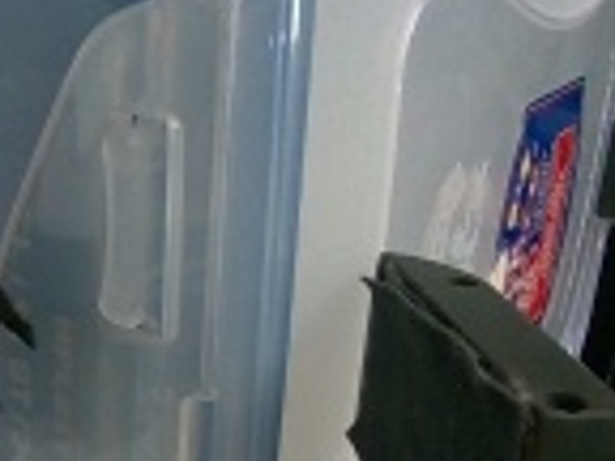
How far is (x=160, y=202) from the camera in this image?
94 millimetres

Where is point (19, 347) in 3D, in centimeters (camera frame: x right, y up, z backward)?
(-3.6, -1.5, -11.1)

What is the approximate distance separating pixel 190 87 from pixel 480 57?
0.335 feet

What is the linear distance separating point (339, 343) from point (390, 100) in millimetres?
35

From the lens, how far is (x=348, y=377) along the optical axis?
13.0 cm

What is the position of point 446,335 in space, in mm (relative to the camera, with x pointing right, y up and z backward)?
(13, -10, -93)

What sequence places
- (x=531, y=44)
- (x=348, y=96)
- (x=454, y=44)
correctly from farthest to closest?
(x=531, y=44), (x=454, y=44), (x=348, y=96)

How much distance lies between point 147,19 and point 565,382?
5.0 centimetres

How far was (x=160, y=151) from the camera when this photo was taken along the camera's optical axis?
0.092 m

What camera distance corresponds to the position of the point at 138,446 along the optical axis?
0.333 feet

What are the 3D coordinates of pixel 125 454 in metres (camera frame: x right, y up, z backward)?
(-0.021, -0.026, -0.103)

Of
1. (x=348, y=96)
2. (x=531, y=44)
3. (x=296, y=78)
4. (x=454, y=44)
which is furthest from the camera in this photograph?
(x=531, y=44)

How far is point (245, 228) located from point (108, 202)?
1.5cm

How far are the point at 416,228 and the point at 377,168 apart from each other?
0.035 m

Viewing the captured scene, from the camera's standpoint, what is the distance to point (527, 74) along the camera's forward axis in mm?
207

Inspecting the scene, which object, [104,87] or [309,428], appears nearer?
[104,87]

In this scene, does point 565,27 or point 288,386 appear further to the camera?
point 565,27

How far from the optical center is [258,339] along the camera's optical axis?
0.312 feet

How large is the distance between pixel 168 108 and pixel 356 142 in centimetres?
3.3

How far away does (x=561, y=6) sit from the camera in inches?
8.57

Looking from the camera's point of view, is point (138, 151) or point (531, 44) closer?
point (138, 151)

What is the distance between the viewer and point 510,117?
204 mm

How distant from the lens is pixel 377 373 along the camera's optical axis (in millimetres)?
109
